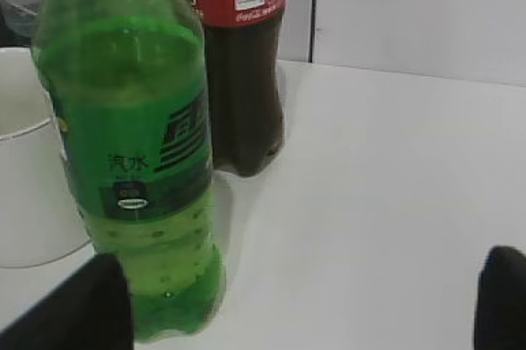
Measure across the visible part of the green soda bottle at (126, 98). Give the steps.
Actual size: about 4.9 cm
Edges: (52, 105), (208, 91)
Apparent size = sqrt((208 - 52)^2 + (105 - 91)^2) = 157 px
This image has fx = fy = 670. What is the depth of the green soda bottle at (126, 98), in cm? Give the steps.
Distance from the camera = focal length * actual size / apparent size = 670 * 4.9 / 157 = 20.9 cm
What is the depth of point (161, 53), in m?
0.204
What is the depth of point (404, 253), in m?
0.337
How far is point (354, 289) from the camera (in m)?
0.320
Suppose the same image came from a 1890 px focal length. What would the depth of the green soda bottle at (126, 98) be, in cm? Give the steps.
Distance from the camera = focal length * actual size / apparent size = 1890 * 4.9 / 157 = 59.0 cm
